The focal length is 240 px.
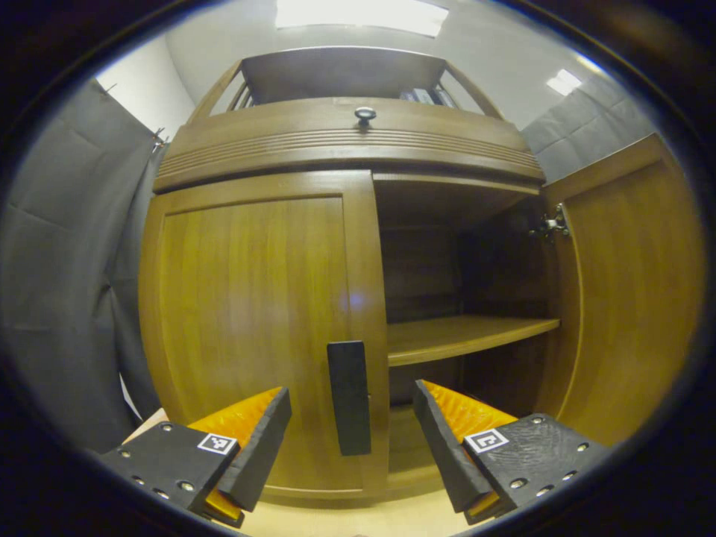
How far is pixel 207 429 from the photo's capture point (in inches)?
2.83

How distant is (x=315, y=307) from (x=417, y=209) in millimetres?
298

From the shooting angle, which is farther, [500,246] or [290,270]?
[500,246]

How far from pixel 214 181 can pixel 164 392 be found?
12.59 inches

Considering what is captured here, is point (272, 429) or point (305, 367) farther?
point (305, 367)

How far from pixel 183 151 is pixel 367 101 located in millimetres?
301

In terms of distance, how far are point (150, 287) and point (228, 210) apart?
0.483 feet

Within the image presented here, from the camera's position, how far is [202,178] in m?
0.24

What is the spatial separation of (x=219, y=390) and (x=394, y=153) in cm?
38.5

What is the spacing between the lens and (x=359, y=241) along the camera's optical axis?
241 mm

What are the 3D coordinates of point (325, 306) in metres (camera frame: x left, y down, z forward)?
(0.031, 0.042, 0.228)

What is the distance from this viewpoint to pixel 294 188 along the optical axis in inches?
9.87

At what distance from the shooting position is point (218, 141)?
255 mm

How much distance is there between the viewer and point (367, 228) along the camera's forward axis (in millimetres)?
246

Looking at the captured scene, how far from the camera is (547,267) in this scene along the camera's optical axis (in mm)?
311

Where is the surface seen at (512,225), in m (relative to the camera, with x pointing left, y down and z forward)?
(-0.309, -0.098, 0.397)

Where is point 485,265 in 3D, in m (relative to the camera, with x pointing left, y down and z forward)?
(-0.304, -0.008, 0.512)

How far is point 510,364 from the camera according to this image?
0.40 meters

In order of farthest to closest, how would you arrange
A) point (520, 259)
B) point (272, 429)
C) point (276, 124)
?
point (520, 259) > point (276, 124) > point (272, 429)

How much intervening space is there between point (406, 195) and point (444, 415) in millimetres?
328

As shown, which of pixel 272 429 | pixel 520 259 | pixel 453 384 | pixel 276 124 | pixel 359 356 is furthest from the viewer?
pixel 453 384

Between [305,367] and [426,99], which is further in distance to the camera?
[426,99]

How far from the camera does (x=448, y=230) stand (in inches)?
25.21
